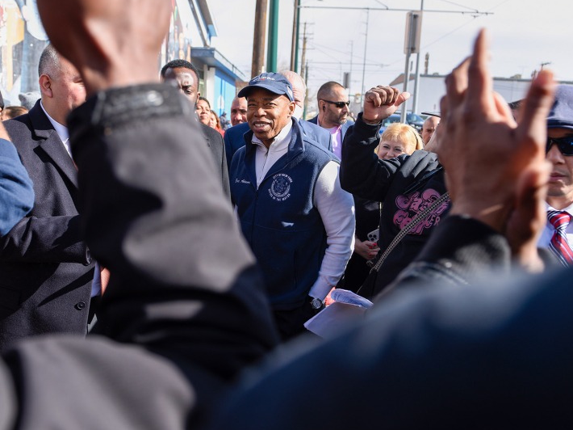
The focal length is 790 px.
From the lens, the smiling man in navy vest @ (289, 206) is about 300.5 cm away.
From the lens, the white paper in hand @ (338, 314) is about 231.8 cm away.
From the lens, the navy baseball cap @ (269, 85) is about 340.2 cm away.
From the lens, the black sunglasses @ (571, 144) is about 209.7 cm away.
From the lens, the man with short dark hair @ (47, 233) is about 223.8 cm away.
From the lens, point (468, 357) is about 99.8 cm away.
